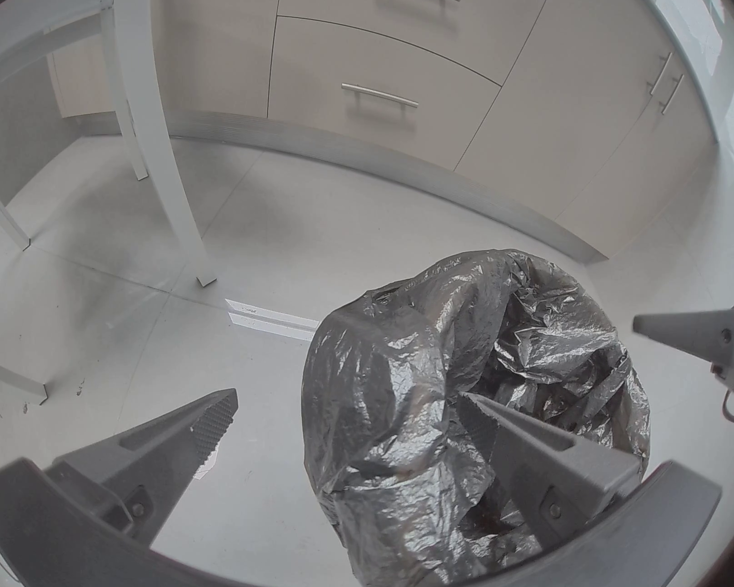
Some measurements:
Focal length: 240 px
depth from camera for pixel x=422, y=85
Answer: About 35.8 cm.
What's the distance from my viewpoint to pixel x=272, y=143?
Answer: About 52.2 cm.
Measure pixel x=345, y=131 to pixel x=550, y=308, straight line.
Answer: About 51.4 cm.
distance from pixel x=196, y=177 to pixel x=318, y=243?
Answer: About 34.4 cm.
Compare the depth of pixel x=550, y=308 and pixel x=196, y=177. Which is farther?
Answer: Pixel x=196, y=177.
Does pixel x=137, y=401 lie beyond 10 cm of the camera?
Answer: Yes.
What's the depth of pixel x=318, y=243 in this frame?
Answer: About 42.4 cm.
